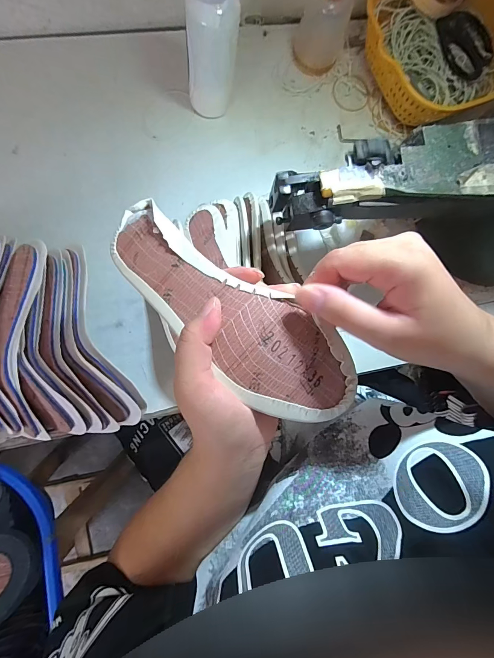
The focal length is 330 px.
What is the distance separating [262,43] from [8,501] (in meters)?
0.71

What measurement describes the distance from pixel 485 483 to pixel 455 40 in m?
0.55

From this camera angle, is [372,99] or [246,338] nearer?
[246,338]

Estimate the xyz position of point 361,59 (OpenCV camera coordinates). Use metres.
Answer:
(0.168, -0.393, 0.470)

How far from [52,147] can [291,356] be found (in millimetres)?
432

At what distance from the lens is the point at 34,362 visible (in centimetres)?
36.7

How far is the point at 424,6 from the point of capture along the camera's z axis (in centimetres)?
40.6

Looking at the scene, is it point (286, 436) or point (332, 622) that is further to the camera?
point (286, 436)

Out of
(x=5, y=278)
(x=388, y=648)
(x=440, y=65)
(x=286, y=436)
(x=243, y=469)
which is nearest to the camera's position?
(x=388, y=648)

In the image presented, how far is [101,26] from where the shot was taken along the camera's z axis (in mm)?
439

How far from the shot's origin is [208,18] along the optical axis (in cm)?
32.7

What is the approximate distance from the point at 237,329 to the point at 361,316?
0.251 ft

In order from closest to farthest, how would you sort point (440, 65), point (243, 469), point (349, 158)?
point (243, 469), point (349, 158), point (440, 65)

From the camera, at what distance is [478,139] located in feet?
0.96

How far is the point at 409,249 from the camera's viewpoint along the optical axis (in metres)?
0.18

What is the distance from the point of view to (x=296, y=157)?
46.9cm

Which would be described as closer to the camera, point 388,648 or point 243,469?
point 388,648

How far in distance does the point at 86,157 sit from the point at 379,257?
16.57 inches

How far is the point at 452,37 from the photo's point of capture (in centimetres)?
42.2

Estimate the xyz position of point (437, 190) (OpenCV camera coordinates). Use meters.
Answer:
(0.171, -0.124, 0.288)

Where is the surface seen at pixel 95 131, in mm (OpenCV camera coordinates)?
(-198, -261, 444)

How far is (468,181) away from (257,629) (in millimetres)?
367

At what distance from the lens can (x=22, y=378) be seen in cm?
36.2
